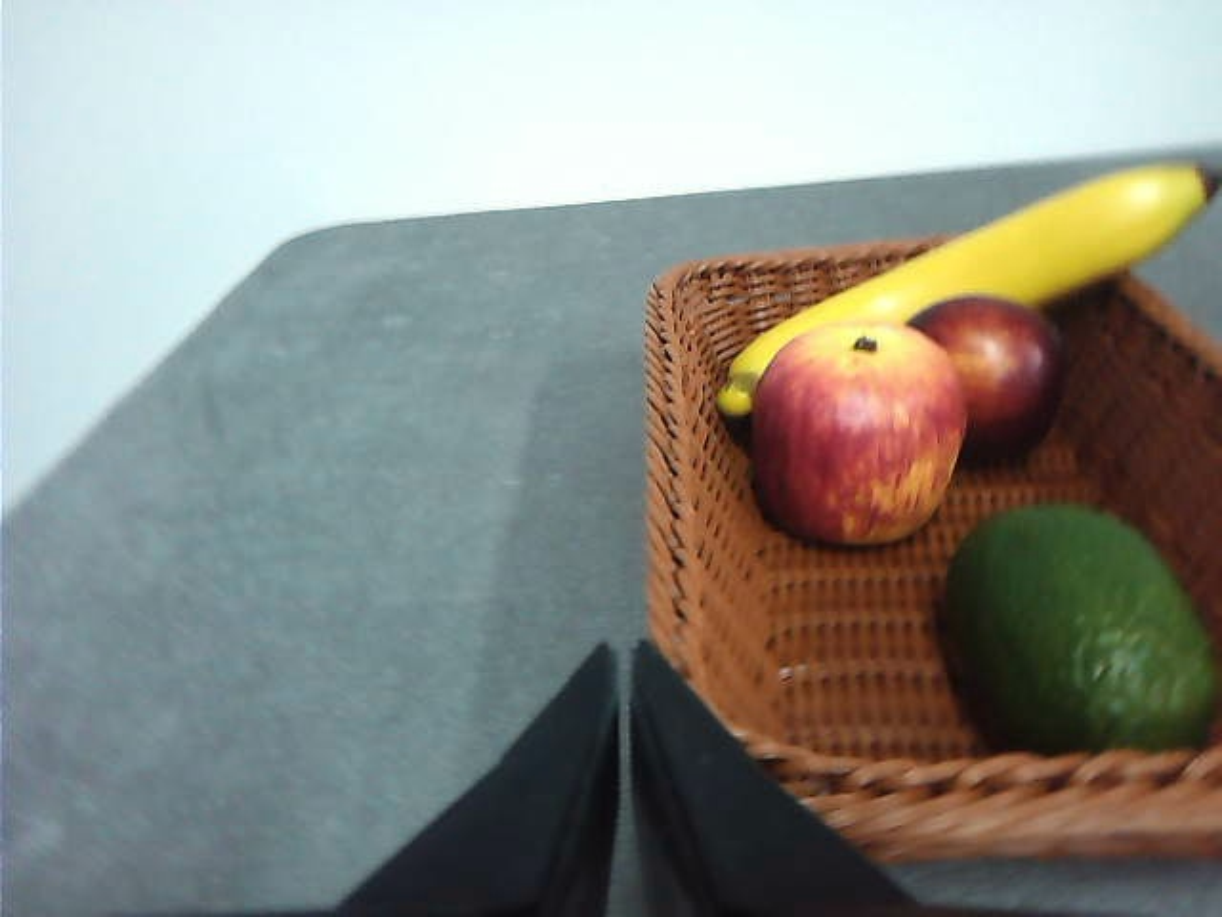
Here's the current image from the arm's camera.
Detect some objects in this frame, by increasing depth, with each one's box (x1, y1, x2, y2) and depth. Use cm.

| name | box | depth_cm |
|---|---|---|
| green avocado | [943, 504, 1220, 755] | 20.2 |
| brown wicker basket | [645, 239, 1222, 860] | 26.4 |
| red apple | [750, 323, 966, 544] | 26.9 |
| red apple | [911, 296, 1064, 458] | 30.3 |
| yellow banana | [716, 162, 1218, 416] | 33.0 |

